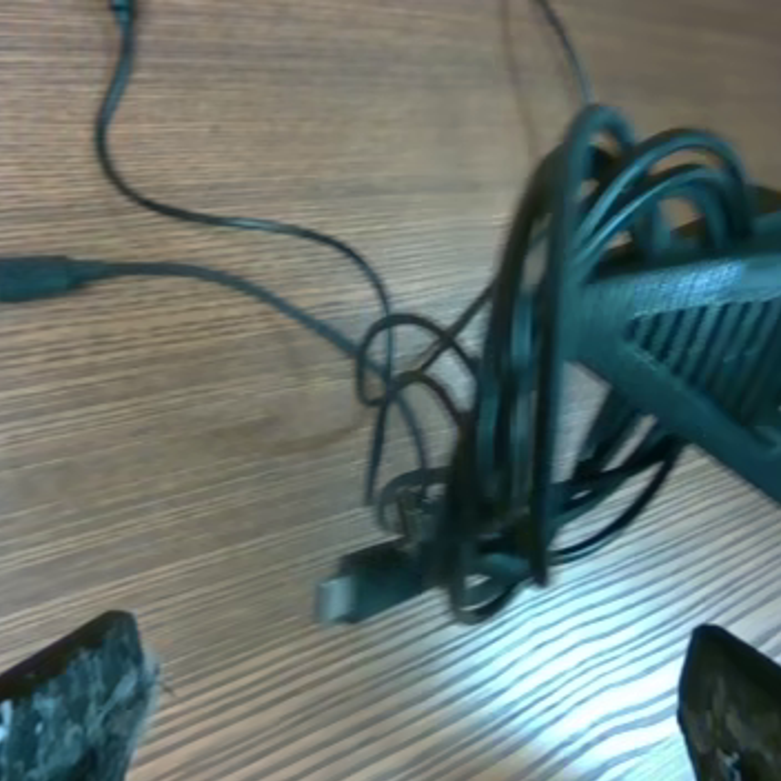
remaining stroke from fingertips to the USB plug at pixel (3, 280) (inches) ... 6.5
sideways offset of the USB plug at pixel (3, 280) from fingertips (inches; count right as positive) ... -5.6
